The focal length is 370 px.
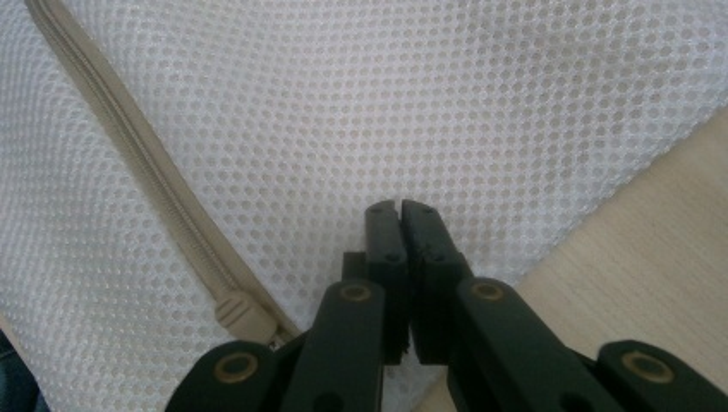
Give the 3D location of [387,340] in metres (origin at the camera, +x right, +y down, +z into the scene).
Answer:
(0.005, 0.028, 0.077)

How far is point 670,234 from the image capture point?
10.6cm

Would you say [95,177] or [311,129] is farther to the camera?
[95,177]

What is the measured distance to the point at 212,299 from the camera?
95mm

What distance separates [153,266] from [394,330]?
65mm

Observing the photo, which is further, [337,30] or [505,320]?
[337,30]

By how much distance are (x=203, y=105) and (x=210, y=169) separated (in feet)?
0.069

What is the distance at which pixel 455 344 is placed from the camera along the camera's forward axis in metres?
0.071

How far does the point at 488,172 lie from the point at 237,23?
0.097 meters

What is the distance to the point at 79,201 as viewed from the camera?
0.113 meters

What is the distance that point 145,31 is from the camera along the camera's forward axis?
127 millimetres

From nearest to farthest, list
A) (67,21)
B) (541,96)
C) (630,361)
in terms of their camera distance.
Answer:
(630,361) < (541,96) < (67,21)

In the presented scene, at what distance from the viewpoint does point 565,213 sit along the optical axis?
0.351ft

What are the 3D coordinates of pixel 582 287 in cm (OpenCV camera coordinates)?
(6.4, 2.4, 10.8)

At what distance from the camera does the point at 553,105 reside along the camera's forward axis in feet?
0.363

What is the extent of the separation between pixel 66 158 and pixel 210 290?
7.9 cm

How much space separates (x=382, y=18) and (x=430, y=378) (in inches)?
4.27

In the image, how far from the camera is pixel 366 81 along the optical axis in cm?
11.9

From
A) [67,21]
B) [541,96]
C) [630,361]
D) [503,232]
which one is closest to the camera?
[630,361]

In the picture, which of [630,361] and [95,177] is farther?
[95,177]

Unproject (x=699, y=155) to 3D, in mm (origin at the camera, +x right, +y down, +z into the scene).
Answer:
(98, -15, 108)

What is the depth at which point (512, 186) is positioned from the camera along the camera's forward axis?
0.354ft

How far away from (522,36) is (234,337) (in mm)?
119
